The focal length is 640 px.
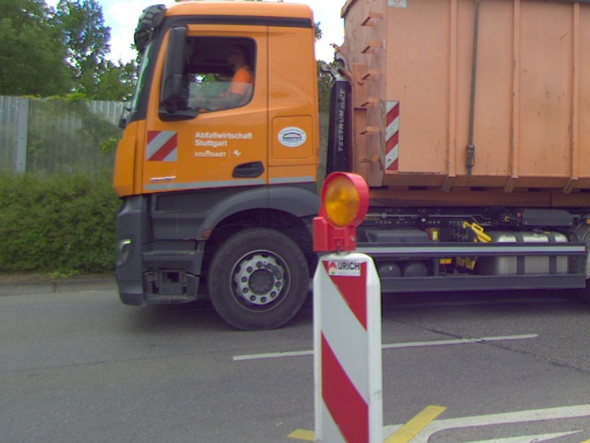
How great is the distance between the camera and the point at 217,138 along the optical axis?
6.51 m

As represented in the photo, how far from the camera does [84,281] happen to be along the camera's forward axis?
887cm

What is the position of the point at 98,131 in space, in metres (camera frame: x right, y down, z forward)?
(-3.16, -1.44, 11.19)

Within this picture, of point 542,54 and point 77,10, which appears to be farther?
point 77,10

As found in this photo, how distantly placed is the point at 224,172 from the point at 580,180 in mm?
4134

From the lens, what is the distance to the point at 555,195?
7.64m

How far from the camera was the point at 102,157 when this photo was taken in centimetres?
1121

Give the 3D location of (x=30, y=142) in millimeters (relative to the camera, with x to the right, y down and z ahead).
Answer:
(-4119, -1241, 11015)

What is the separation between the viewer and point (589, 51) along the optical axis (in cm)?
686

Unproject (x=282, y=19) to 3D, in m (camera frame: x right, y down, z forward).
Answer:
(-0.12, -1.95, 6.49)

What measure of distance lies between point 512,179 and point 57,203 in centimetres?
629

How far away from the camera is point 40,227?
9614 millimetres

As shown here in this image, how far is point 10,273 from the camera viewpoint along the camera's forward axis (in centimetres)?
891

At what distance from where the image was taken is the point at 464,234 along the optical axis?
22.1 ft

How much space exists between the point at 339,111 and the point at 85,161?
526 centimetres

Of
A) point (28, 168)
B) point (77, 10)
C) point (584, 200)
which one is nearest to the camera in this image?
point (584, 200)

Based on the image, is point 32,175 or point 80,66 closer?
point 32,175

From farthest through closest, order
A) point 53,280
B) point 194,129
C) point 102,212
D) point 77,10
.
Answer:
point 77,10 > point 102,212 > point 53,280 > point 194,129

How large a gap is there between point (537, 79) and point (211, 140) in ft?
11.8

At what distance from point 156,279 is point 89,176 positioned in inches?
83.4

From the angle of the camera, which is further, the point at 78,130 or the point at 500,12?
the point at 78,130

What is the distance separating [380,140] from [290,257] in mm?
2440

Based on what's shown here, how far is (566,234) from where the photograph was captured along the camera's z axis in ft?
22.5
